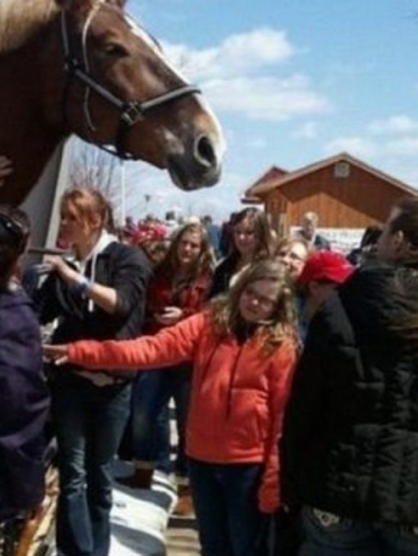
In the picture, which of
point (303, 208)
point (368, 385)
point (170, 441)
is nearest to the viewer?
point (368, 385)

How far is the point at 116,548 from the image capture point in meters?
5.95

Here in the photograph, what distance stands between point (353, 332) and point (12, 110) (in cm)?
178

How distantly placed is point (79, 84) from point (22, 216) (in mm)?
856

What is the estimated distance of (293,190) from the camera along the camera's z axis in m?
50.3

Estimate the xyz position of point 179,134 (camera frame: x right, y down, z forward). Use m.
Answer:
(-0.11, -0.53, 4.38)

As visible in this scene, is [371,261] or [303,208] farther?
[303,208]

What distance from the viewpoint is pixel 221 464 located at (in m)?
4.75

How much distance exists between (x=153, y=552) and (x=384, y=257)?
2963 millimetres

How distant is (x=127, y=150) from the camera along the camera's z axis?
448cm

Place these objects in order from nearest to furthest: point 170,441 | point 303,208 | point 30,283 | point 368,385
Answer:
1. point 368,385
2. point 30,283
3. point 170,441
4. point 303,208

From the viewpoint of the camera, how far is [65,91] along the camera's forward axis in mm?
4492

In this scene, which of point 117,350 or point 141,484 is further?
point 141,484

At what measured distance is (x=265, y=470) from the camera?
15.4 ft

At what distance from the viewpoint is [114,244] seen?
5112 mm

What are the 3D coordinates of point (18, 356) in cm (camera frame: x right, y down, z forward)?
(-60, 25, 373)

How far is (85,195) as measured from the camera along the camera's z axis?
500 cm

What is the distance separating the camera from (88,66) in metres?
4.44

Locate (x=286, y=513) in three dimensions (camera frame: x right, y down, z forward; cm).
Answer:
(31, 94, 475)

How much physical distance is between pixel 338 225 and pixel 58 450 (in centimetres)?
4595

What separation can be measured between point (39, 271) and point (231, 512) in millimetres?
1365

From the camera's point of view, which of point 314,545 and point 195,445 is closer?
point 314,545

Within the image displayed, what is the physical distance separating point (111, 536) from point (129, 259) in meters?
1.70
